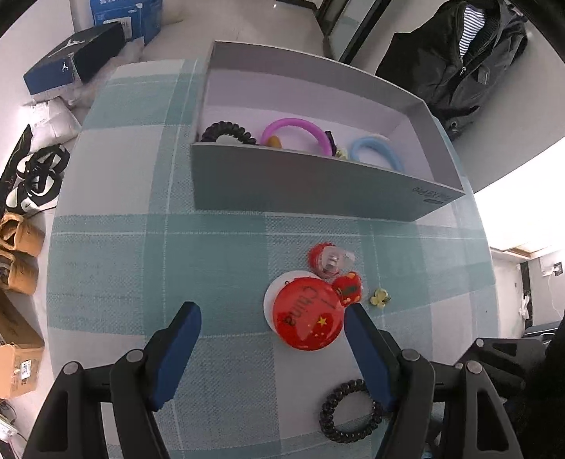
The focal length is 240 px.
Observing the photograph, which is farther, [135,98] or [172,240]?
[135,98]

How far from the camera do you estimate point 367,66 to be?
74.2cm

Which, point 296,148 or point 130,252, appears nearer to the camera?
point 130,252

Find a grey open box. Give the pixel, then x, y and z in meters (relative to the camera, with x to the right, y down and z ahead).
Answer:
(310, 184), at (0.015, -0.024, 0.123)

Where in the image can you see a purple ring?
(295, 126)

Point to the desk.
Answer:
(115, 254)

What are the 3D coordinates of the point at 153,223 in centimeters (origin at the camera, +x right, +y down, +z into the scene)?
(-7.7, -0.5, 13.0)

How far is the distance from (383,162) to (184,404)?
0.786 feet

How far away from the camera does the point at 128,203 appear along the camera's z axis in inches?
5.05

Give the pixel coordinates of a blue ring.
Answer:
(375, 148)

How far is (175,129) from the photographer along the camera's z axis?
0.509ft

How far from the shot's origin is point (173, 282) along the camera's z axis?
123 mm

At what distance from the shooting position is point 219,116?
167 millimetres

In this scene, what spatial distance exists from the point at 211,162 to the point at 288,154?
0.108 feet

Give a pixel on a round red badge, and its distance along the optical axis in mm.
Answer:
[306, 319], 126 mm

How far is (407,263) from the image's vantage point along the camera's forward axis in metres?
0.179

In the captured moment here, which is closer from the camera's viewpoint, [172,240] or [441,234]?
[172,240]

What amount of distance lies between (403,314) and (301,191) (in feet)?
0.406

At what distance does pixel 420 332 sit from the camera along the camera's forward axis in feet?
0.530

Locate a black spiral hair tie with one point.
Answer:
(349, 411)

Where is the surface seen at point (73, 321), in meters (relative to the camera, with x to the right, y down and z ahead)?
(-0.122, 0.051, 0.093)

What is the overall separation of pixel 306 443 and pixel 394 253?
0.154 metres

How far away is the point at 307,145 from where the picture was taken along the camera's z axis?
0.180 metres
